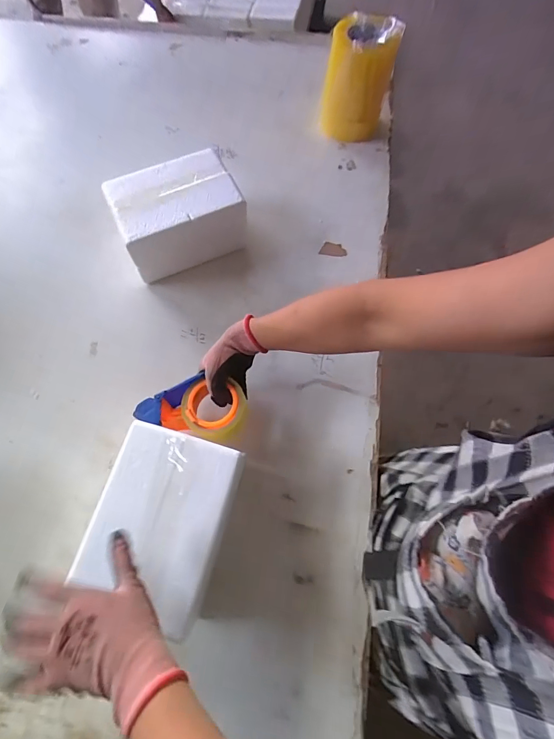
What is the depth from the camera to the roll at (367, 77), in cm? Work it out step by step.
Edge pixels: (374, 15), (340, 143)
Actual size across the view ≈ 29.5 cm
Size in the image = √((374 - 340)² + (143 - 15)²) = 132 px
Focal length ≈ 370 px
Depth = focal length × actual size / size in the image = 370 × 29.5 / 132 = 82.7 cm
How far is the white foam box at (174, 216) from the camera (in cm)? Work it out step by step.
Edge pixels: (120, 235), (238, 188)
Actual size across the view ≈ 23.8 cm
Size in the image = √((238 - 120)² + (235 - 188)²) = 127 px
Depth = focal length × actual size / size in the image = 370 × 23.8 / 127 = 69.3 cm
